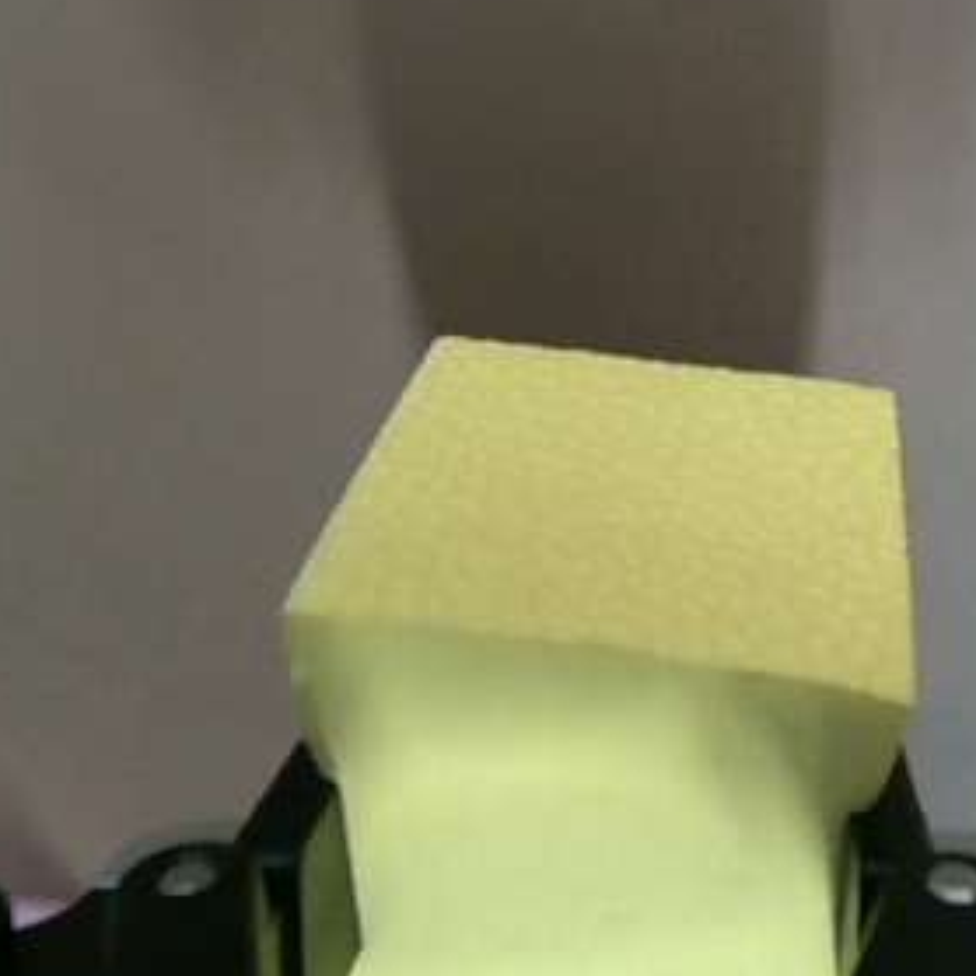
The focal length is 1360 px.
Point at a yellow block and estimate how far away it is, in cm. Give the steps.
Pixel: (599, 631)
Edges: (299, 698), (886, 767)
Size in the image = √((886 − 299)² + (767 − 698)²) = 591 px
True size ≈ 5.4 cm
Distance from the camera = focal length × true size / size in the image = 1360 × 5.4 / 591 = 12.4 cm
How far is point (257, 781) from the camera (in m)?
0.28
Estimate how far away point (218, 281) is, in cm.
23.9
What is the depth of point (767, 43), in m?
0.21
